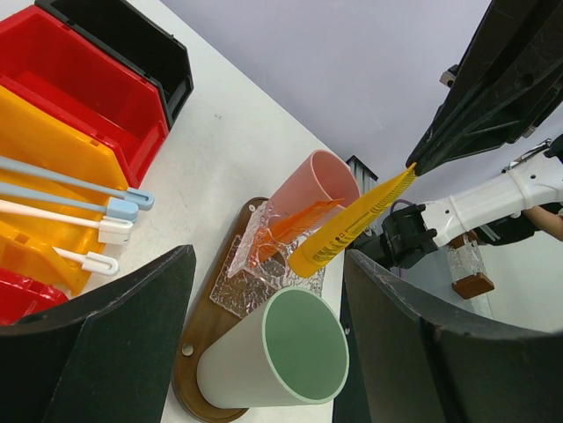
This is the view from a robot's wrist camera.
the pink cup at (321, 166) lateral offset from jaws (inches) = right by 2.2
the yellow bin at (33, 138) left-right relation to gripper = left
